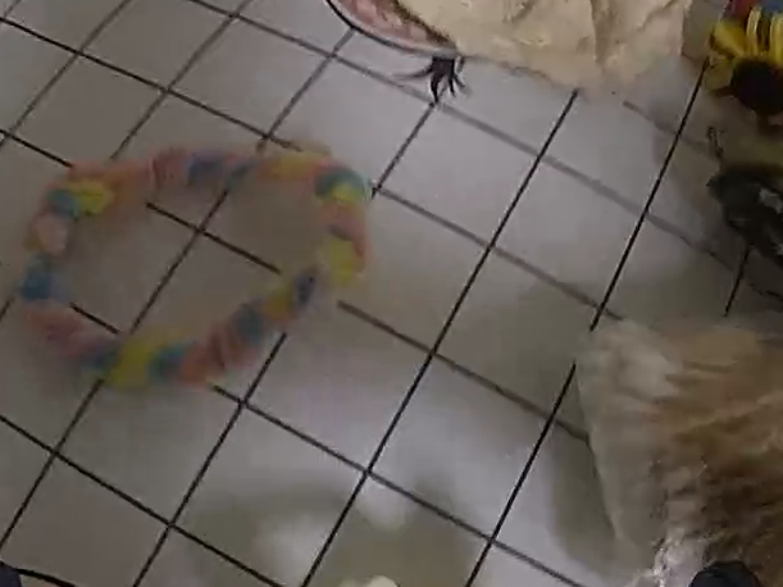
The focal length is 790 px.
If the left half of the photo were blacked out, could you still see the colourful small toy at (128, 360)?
no

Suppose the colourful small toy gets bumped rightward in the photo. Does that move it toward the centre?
yes

